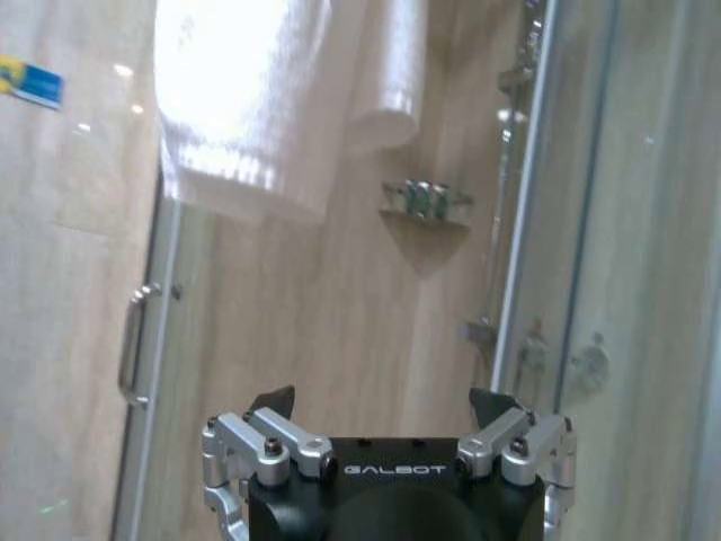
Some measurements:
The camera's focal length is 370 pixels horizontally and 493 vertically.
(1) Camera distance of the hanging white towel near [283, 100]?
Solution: About 25.1 cm.
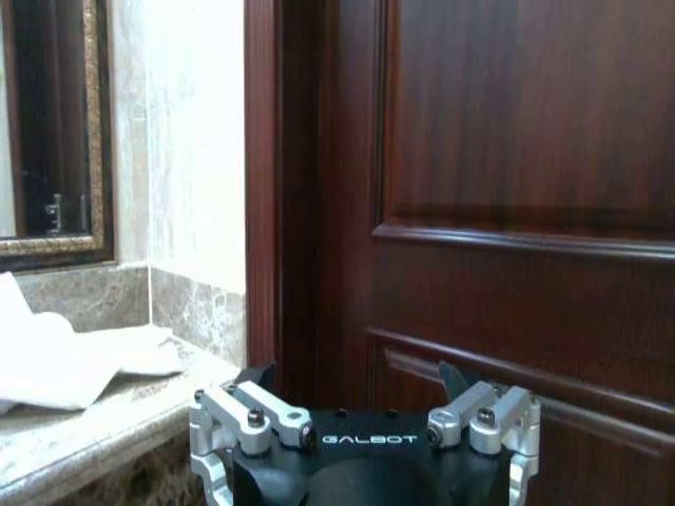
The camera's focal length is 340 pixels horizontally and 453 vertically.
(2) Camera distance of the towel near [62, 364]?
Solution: About 49.7 cm.
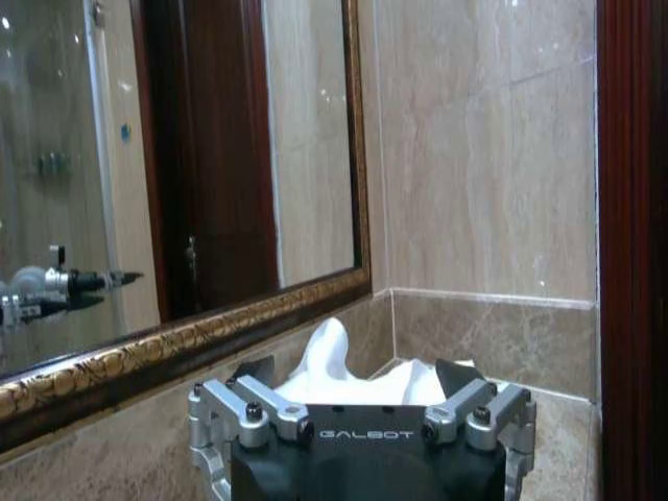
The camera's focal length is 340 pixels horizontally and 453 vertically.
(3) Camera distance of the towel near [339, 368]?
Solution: About 48.5 cm.
